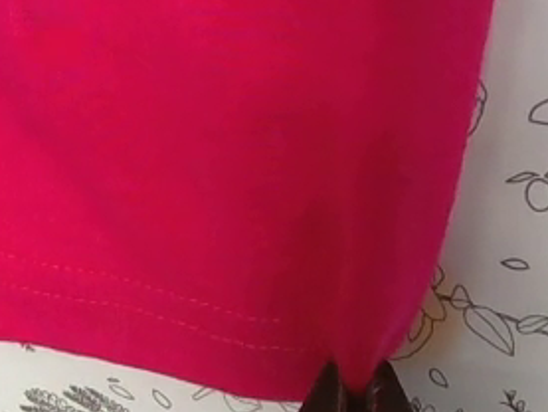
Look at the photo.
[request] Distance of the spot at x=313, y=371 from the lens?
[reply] approximately 15.2 centimetres
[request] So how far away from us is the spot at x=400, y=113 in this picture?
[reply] approximately 12.0 centimetres
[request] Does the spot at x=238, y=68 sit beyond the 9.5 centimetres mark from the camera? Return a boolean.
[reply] true
